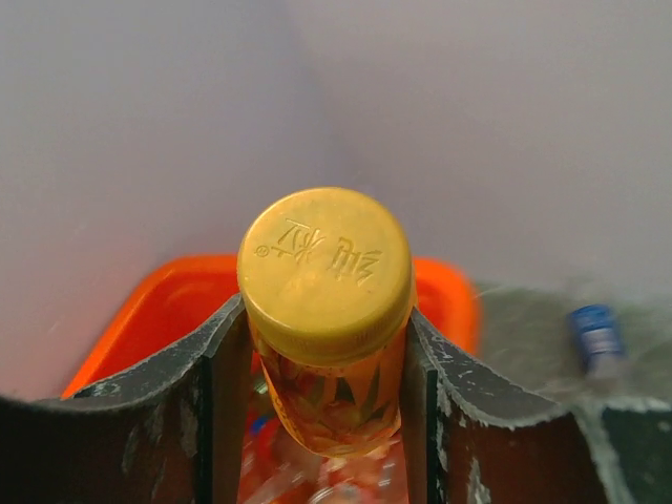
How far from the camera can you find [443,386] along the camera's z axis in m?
0.078

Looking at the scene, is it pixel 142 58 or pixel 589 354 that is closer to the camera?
pixel 142 58

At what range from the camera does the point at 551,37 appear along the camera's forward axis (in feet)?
1.441

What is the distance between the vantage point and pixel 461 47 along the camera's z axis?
1.609ft

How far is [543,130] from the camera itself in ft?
1.691

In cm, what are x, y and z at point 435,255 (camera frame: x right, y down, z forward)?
(17.1, 0.6, 77.7)

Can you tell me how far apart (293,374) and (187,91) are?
0.406 meters

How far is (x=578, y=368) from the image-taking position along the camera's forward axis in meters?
0.599

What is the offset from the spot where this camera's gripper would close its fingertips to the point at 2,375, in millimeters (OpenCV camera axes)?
(-241, 72, 184)

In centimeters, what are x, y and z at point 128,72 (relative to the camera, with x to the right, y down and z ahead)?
(-17.7, -15.3, 39.0)

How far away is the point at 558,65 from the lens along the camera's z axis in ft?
1.494

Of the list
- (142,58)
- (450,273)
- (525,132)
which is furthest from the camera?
(525,132)

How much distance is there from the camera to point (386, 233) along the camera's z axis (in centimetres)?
9.9

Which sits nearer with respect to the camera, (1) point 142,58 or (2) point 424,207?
(1) point 142,58

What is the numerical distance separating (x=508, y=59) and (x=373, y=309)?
475 millimetres

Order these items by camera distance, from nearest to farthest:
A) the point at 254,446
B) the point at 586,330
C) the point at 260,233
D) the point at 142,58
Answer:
the point at 260,233 < the point at 142,58 < the point at 254,446 < the point at 586,330

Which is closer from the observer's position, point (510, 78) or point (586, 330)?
point (510, 78)

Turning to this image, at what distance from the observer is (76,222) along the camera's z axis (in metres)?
0.367

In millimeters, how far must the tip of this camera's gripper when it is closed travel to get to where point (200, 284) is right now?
299

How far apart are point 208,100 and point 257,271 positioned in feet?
1.359

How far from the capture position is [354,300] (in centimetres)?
9.1

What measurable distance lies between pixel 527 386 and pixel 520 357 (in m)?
0.046

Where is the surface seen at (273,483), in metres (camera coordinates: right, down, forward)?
(-0.056, 0.208, 0.405)

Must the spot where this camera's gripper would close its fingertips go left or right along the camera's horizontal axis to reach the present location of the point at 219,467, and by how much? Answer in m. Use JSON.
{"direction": "left", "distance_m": 0.023}

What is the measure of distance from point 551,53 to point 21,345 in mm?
539

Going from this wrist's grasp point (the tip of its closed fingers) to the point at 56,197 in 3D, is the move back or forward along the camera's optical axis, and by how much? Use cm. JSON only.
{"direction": "forward", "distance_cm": 20.3}

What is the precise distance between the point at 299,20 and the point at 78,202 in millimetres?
348
